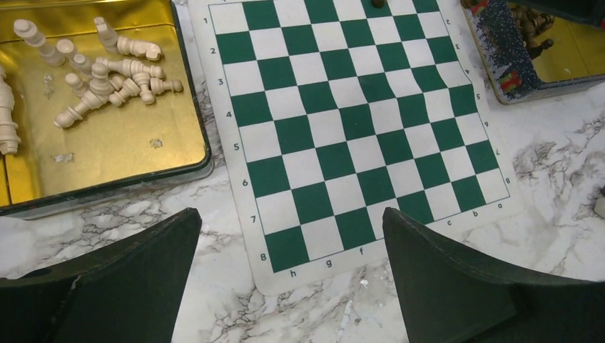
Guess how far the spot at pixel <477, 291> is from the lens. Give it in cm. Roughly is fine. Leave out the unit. 7
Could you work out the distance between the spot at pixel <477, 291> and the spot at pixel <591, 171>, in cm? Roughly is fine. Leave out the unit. 49
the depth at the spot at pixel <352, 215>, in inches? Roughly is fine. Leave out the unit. 13
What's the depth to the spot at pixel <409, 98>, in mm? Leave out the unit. 368
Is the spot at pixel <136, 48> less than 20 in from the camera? yes
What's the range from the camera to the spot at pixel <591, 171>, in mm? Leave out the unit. 411
